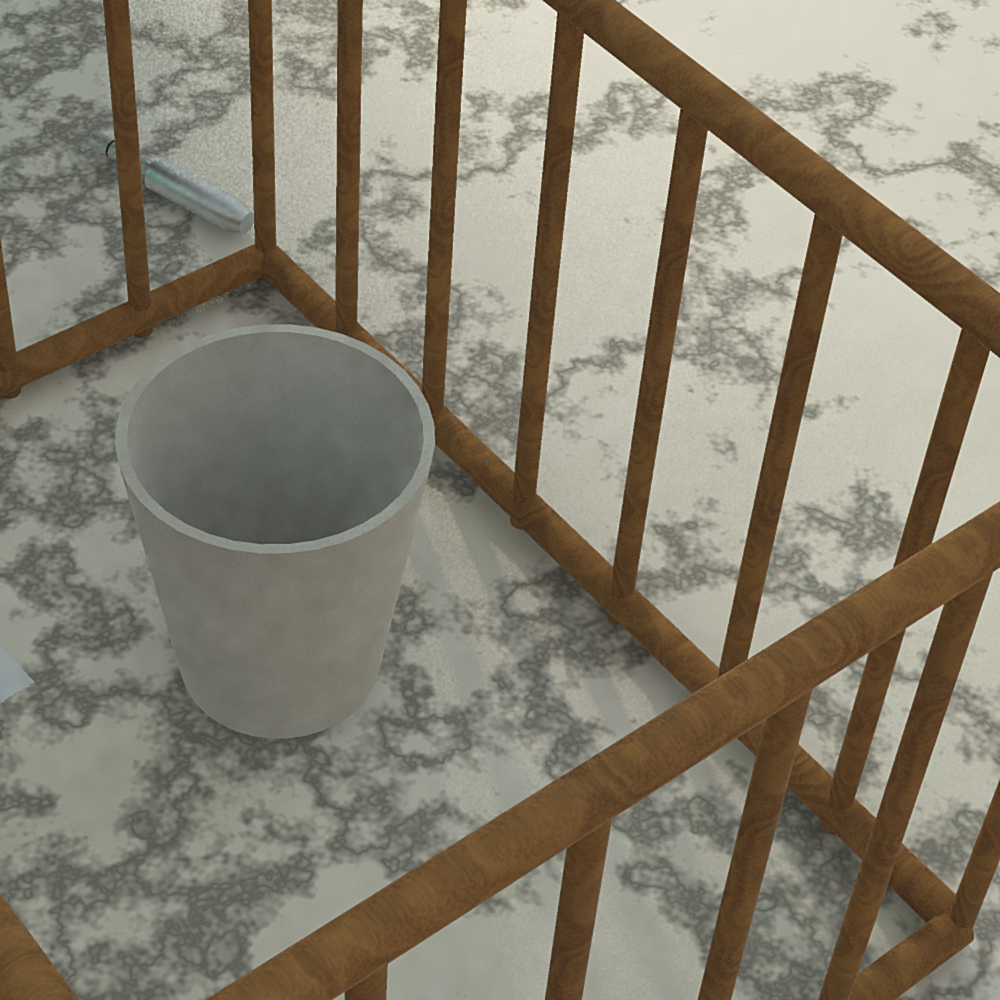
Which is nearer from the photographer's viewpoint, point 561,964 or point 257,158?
point 561,964

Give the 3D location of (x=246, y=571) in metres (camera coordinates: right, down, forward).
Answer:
(-0.064, 0.018, 0.568)

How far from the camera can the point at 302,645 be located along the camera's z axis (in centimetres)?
59.9

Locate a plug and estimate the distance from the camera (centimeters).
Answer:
(186,189), 78.1 centimeters

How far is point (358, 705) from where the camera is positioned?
646 mm

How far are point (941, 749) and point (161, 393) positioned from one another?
9.59 inches

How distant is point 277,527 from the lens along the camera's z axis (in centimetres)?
65.9

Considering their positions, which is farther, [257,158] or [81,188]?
[81,188]

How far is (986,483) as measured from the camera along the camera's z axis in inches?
28.48

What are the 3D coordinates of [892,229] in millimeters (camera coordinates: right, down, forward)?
(86, -59, 497)

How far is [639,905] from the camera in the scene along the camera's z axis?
0.609m

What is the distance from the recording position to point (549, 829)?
386mm

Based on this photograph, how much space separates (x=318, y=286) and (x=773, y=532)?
0.723 feet

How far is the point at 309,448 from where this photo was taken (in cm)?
64.0

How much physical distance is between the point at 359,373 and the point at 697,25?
325mm

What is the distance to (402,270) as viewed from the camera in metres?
0.775

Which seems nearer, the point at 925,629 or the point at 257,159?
the point at 925,629

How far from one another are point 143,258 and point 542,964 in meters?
0.266
